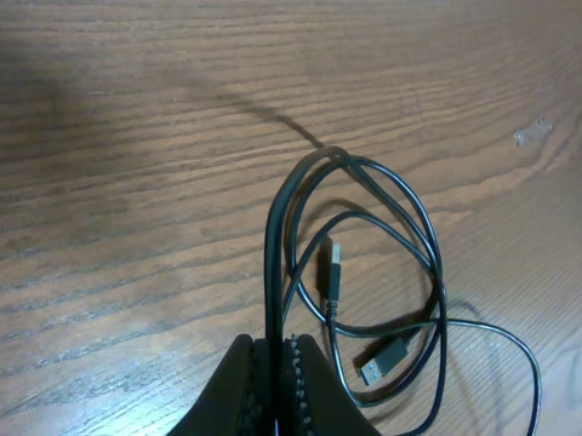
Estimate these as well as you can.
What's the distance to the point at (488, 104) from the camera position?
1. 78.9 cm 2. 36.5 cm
2
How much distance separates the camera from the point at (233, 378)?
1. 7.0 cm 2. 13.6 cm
1
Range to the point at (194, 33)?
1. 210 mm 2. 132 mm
1
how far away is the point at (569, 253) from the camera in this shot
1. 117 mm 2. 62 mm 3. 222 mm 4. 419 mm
4
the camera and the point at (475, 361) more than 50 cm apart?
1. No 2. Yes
1
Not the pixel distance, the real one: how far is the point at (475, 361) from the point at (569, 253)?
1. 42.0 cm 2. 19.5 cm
2
